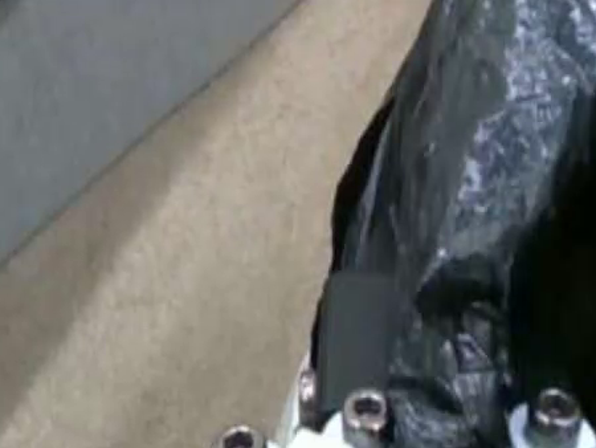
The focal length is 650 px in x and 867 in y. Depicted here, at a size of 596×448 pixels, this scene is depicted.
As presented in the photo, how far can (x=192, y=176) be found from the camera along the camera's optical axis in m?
0.632

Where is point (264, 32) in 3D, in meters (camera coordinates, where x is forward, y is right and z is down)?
(0.727, -0.034, -0.158)

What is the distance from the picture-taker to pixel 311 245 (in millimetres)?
586

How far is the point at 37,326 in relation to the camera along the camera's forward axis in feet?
1.816

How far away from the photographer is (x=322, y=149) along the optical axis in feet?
2.119

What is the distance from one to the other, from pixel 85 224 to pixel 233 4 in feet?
0.725

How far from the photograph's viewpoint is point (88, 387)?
52.4 centimetres

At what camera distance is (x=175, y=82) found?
2.142 feet

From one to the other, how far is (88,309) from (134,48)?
178mm

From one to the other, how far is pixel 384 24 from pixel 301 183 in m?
0.205

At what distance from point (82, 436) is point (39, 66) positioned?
217 mm

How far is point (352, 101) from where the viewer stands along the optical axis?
67.9 cm

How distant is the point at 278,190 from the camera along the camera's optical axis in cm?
62.0

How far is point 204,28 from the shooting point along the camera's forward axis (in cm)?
65.4

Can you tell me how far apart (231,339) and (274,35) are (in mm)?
300

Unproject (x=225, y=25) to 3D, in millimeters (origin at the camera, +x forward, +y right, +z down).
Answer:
(676, -71, -151)

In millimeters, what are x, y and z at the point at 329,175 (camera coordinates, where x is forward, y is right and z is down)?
(628, 33, -35)
